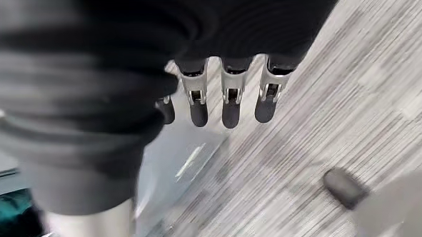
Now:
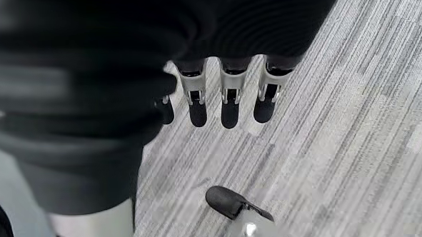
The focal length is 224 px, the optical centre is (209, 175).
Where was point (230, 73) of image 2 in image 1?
on the gripper
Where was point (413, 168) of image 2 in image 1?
out of view
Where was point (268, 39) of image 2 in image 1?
on the gripper
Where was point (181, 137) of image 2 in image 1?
[313, 95]
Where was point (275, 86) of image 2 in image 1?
on the gripper
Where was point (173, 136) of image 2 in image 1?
[304, 93]
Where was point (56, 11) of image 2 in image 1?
on the gripper
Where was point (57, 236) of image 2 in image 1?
on the gripper
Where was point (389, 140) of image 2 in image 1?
out of view
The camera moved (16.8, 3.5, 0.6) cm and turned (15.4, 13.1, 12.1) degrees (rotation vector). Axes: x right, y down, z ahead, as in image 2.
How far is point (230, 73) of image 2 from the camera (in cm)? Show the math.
In image 1: it moves with the camera, so can't triangulate
Estimated depth ≈ 14.0 cm
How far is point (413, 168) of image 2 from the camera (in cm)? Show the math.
In image 1: out of view, so can't triangulate
Estimated depth ≈ 54.1 cm
